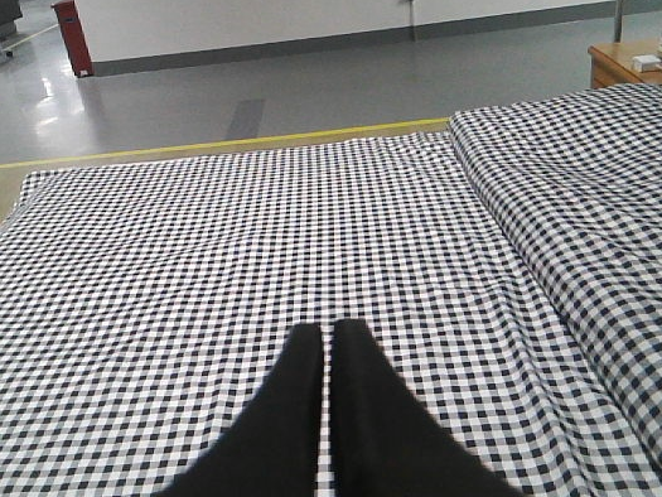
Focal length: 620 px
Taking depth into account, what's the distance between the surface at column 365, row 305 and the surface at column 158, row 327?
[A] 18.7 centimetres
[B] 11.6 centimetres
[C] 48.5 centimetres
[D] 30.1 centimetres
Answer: [D] 30.1 centimetres
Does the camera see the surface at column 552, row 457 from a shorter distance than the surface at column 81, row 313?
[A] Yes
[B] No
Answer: [A] Yes
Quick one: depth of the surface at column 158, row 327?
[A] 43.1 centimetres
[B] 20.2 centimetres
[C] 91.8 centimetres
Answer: [C] 91.8 centimetres
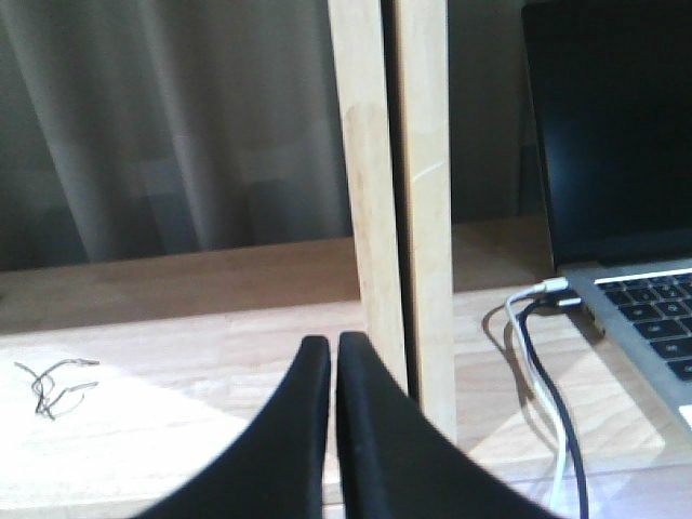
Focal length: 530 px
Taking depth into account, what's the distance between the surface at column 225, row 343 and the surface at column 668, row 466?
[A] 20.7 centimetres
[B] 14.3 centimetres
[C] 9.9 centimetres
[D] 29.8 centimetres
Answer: [D] 29.8 centimetres
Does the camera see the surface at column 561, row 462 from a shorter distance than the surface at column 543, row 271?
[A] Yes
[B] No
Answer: [A] Yes
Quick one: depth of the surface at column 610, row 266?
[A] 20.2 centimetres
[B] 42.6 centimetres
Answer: [B] 42.6 centimetres
